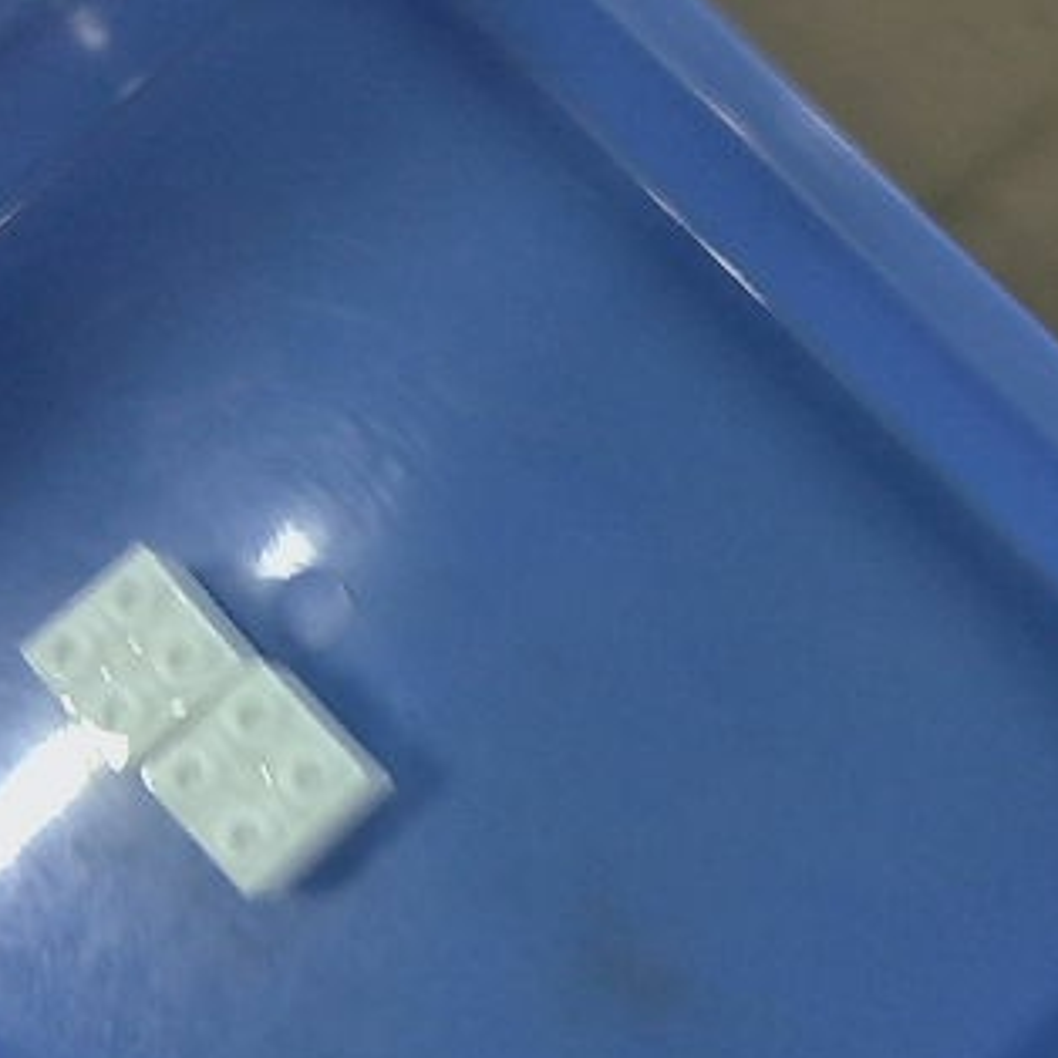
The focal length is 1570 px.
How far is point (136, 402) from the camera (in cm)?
32.5
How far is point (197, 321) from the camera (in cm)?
32.6
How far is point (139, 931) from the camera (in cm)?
30.9
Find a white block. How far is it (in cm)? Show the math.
Pixel: (264, 780)
Edge pixels: (197, 841), (329, 715)
Size in pixels = √((329 - 197)² + (841 - 715)²) = 182 px
Actual size ≈ 3.4 cm
Depth = focal length × actual size / size in pixels = 1570 × 3.4 / 182 = 29.3 cm
